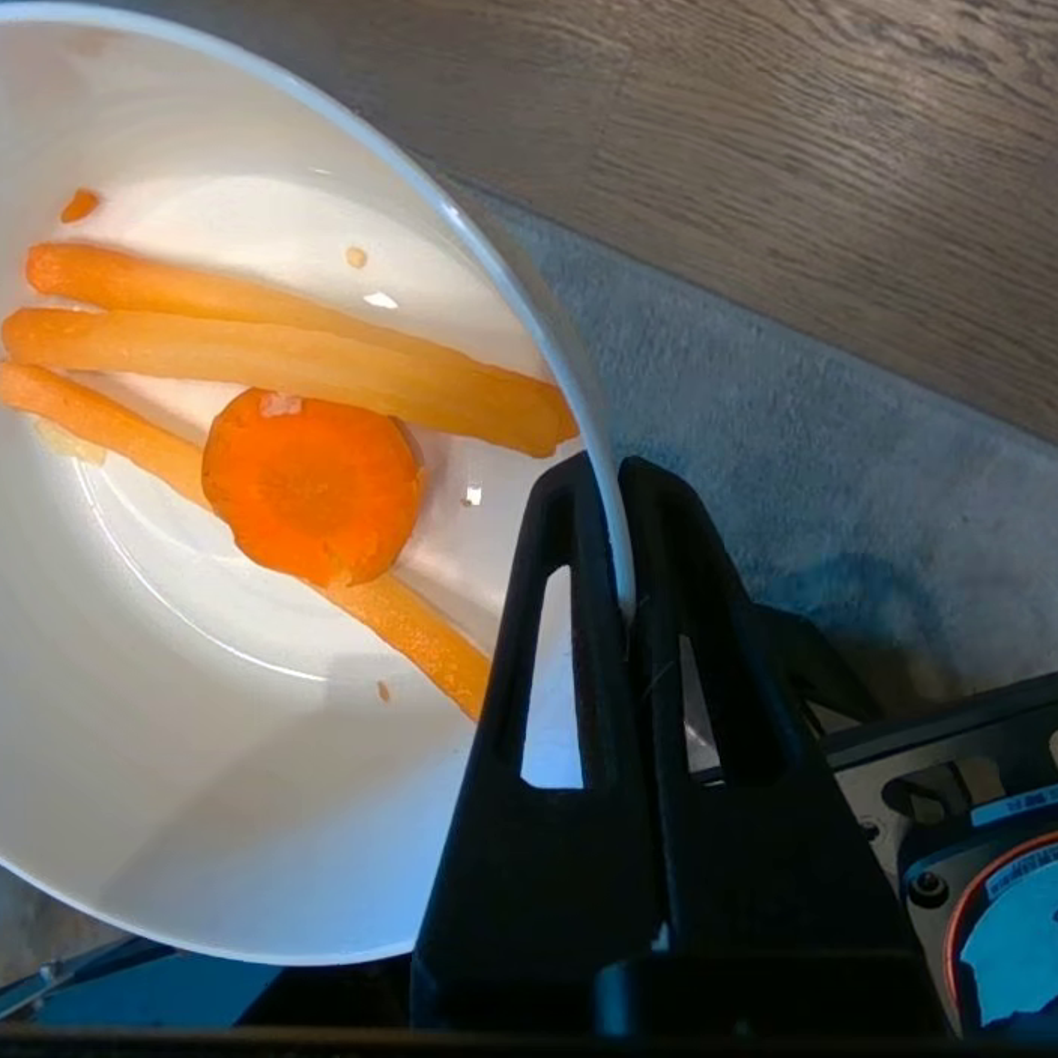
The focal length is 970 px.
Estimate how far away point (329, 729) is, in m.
0.154
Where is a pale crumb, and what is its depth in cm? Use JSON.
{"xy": [54, 436], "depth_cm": 14.8}
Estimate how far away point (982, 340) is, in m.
0.723
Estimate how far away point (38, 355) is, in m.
0.136
